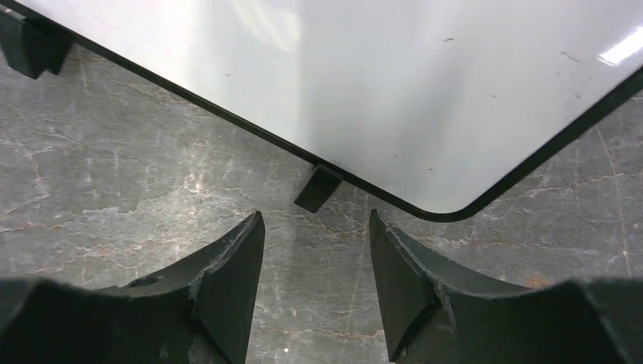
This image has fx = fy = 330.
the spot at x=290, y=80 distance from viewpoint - 14 centimeters.
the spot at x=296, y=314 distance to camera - 19 centimeters.
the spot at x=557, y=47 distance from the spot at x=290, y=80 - 9 centimeters.
